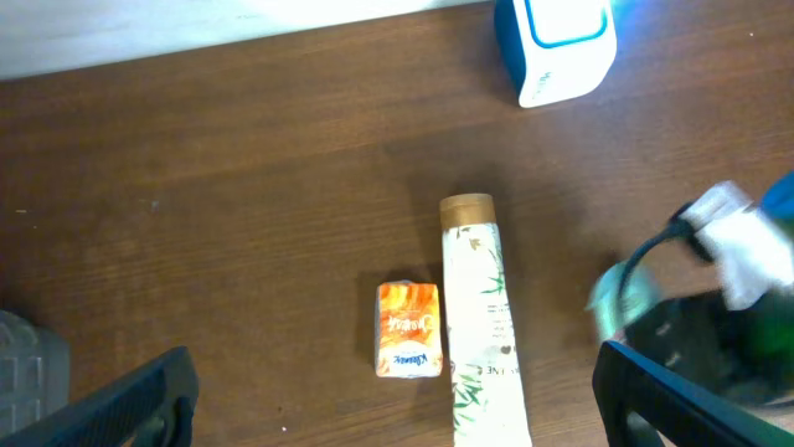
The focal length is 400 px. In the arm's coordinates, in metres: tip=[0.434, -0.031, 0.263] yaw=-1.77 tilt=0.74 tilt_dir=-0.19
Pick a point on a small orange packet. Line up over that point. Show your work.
Small orange packet: at (410, 355)
Where the gripper would land: (396, 351)
Error right in the picture ≈ 0.011 m
Error up in the picture ≈ -0.004 m
Picture right, in the arm's axes = (cos(yaw), sin(yaw)) = (cos(-1.77), sin(-1.77)) = (-0.198, -0.980)
Picture up, in the arm's axes = (-sin(yaw), cos(yaw)) = (0.980, -0.198)
Move = error right × picture right + error up × picture up = 0.011 × (-0.198, -0.980) + (-0.004) × (0.980, -0.198) = (-0.006, -0.010) m
New position = tip + move = (0.434, -0.031) + (-0.006, -0.010) = (0.428, -0.041) m
Distance to move = √((-0.006)² + (-0.010)²) = 0.012 m
Lined up to begin with (within 0.02 m)? 0.012 < 0.02, so yes
